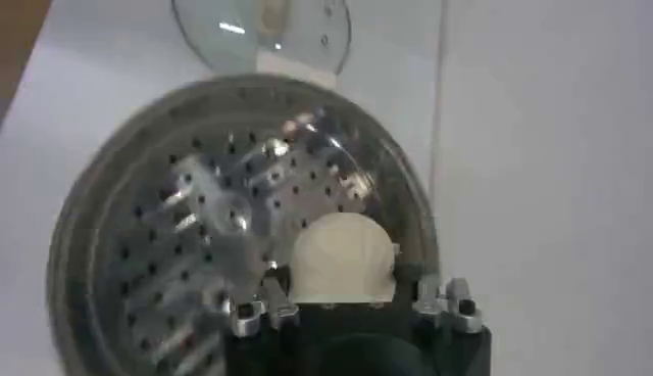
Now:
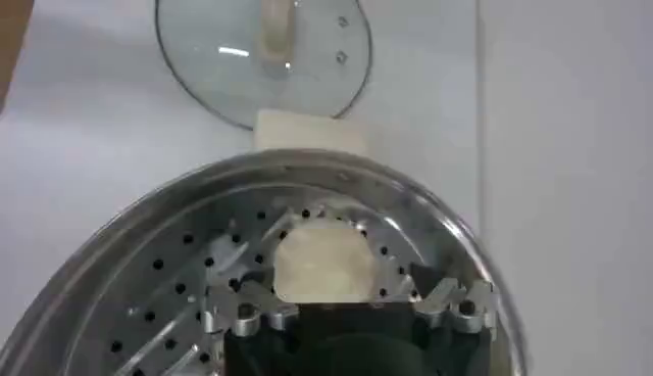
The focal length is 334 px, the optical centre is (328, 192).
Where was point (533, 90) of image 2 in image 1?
[481, 91]
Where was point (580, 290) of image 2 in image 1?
[503, 257]
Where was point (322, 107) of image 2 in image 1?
[305, 79]
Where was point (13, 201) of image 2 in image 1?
[37, 118]
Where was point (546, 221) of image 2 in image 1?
[482, 198]
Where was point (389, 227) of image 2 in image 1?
[347, 159]
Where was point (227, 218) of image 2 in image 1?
[226, 133]
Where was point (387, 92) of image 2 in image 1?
[359, 75]
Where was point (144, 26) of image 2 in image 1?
out of view
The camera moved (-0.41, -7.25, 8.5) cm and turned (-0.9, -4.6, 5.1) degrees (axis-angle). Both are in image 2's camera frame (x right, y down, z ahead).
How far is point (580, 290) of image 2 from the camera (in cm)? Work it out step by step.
In image 1: (503, 257)
Lens distortion: small
Corrected for the turn = (503, 257) rotated by (0.9, 4.6, -5.1) degrees = (543, 237)
Disparity in y = 237 - 290 = -53 px
Pixels from centre = 237 - 192 = 45 px
Depth = (focal length × move down - pixels from centre × move ahead) / disparity = (334 × (-7.25) - 45 × 8.5) / (-53) = (-2421.5 - 382.5) / (-53) = -2804 / (-53) = 52.9 cm
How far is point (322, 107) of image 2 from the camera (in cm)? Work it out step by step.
In image 1: (305, 79)
Lens distortion: small
Corrected for the turn = (305, 79) rotated by (0.9, 4.6, -5.1) degrees = (322, 75)
Disparity in y = 75 - 107 = -32 px
Pixels from centre = 75 - 192 = -117 px
Depth = (focal length × move down - pixels from centre × move ahead) / disparity = (334 × (-7.25) - (-117) × 8.5) / (-32) = (-2421.5 - (-994.5)) / (-32) = -1427 / (-32) = 44.6 cm
